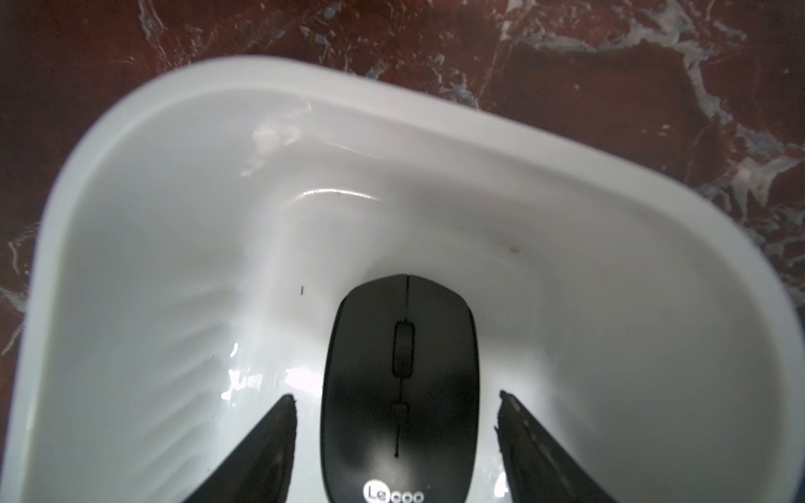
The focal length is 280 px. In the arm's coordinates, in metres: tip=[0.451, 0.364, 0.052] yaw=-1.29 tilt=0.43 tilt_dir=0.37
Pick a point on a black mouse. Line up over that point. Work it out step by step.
Black mouse: pixel (401, 372)
Going straight down, the gripper lands at: (398, 408)
Error right in the image ≈ 0.001 m
Error up in the image ≈ 0.010 m
Image right, in the arm's axes = (cos(yaw), sin(yaw)) = (cos(-1.29), sin(-1.29)) = (0.277, -0.961)
Image up, in the arm's axes = (-sin(yaw), cos(yaw)) = (0.961, 0.277)
Move = error right · image right + error up · image up = 0.001 · (0.277, -0.961) + 0.010 · (0.961, 0.277) = (0.010, 0.002) m
Target = tip + move = (0.451, 0.364) + (0.010, 0.002) = (0.461, 0.366) m
Length of the move = √(0.010² + 0.002²) = 0.010 m
Already lined up (within 0.02 m)? 0.010 < 0.02, so yes
